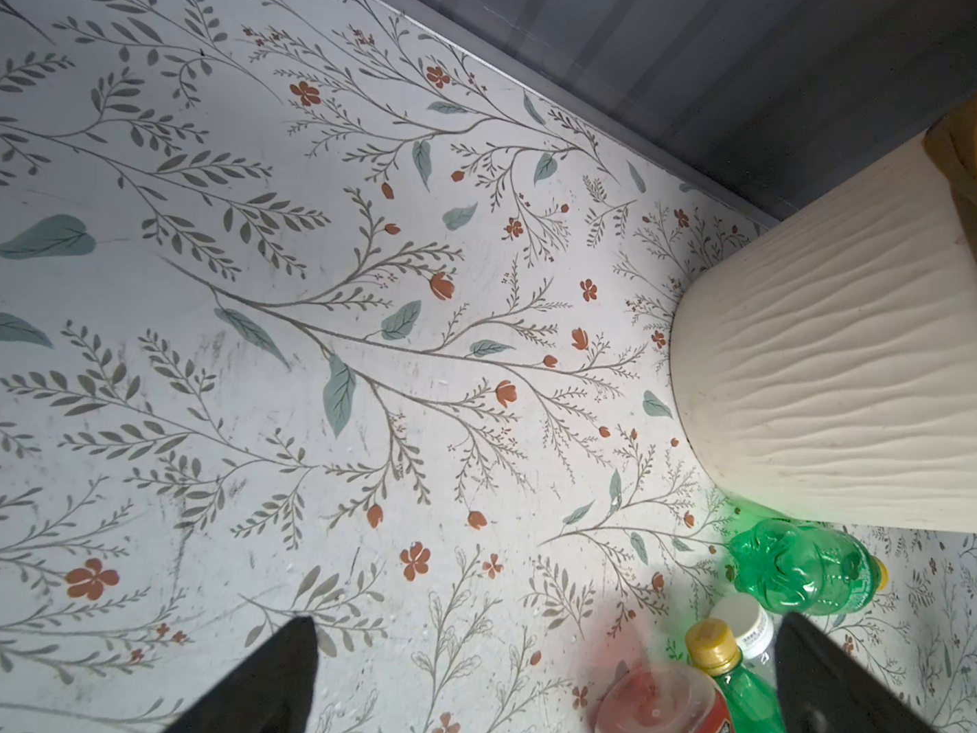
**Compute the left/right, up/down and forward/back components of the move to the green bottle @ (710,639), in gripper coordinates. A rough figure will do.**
right: 11 cm, down: 18 cm, forward: 13 cm

